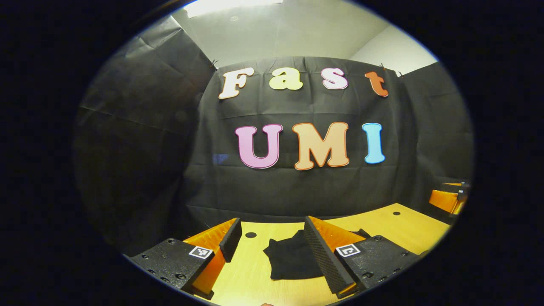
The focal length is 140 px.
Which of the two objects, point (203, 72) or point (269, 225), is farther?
point (203, 72)

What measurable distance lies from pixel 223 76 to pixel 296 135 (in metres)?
0.850

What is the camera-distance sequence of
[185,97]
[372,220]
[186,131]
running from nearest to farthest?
[372,220], [185,97], [186,131]

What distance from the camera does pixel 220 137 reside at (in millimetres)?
858

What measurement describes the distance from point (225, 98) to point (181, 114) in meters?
0.363

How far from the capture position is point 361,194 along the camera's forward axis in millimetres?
675

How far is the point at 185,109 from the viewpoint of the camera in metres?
0.693

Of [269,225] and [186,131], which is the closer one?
[269,225]

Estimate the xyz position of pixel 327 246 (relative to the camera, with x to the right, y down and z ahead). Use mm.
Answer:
(41, 78, 71)

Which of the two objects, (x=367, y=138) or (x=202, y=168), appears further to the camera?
(x=202, y=168)

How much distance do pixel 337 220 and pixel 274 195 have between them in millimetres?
405

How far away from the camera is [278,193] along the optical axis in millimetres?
768

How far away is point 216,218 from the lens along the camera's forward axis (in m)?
0.786

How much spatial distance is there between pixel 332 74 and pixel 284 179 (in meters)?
0.889

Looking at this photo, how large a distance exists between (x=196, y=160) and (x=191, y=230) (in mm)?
636

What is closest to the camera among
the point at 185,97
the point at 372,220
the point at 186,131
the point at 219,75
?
the point at 372,220

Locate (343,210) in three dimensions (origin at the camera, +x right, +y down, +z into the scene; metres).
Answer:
(0.452, 0.403, 0.698)

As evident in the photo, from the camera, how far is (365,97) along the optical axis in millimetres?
665

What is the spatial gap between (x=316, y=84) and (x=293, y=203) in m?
0.882

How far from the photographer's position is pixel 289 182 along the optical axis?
2.492 feet

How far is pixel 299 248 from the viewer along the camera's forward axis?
1.252 ft

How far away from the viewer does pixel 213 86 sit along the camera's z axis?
0.906 metres

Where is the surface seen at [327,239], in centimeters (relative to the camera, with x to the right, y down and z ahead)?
(4.7, 8.0, 8.4)
